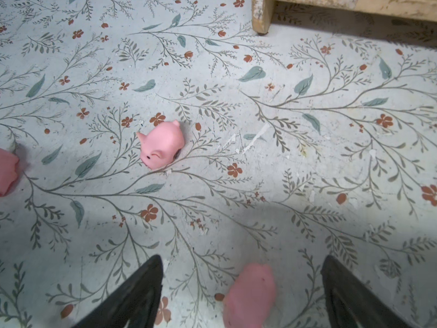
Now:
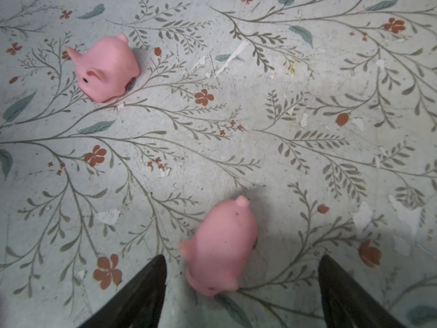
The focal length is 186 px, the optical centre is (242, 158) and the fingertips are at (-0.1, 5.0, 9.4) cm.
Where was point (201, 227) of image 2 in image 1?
[236, 286]
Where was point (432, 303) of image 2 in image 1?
out of view
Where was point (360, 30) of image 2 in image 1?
[358, 122]
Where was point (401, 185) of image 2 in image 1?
[384, 258]
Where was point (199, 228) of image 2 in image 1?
[233, 287]
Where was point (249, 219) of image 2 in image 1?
[272, 284]
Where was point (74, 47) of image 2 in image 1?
[131, 116]
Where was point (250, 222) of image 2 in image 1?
[272, 286]
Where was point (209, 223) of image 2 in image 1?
[242, 284]
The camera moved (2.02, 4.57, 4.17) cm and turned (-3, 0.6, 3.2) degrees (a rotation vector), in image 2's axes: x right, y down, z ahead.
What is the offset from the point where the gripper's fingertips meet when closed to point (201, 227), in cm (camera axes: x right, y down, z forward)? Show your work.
Same point in image 1: (236, 286)
Lens distortion: small, but non-square pixels can throw off triangulation
Estimated depth ≈ 9.6 cm
Right of the camera ≈ -2.1 cm
Down from the camera ≈ 3.3 cm
From the fingertips = (right, down, depth) - fingertips = (-2.1, 3.3, 9.6) - (-0.1, 5.0, 9.4) = (-2.0, -1.7, 0.2) cm
Between the fingers? maybe
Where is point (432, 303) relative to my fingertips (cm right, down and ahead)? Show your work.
Same point in image 1: out of view, so can't triangulate
Estimated depth ≈ 9.6 cm
Right of the camera ≈ 9.9 cm
Down from the camera ≈ 7.0 cm
From the fingertips = (right, down, depth) - fingertips = (9.9, 7.0, 9.6) - (-0.1, 5.0, 9.4) = (10.0, 2.0, 0.2) cm
Between the fingers? no
